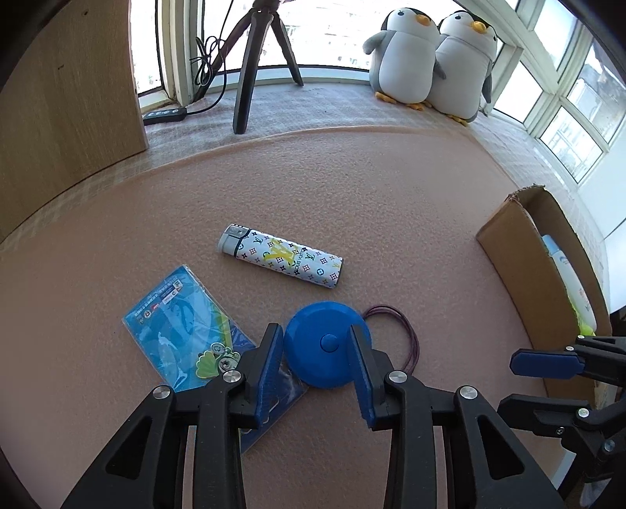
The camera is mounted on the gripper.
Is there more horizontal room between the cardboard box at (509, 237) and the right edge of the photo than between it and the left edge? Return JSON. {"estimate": "no"}
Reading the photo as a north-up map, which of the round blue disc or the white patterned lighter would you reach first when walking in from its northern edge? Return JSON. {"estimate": "the white patterned lighter"}
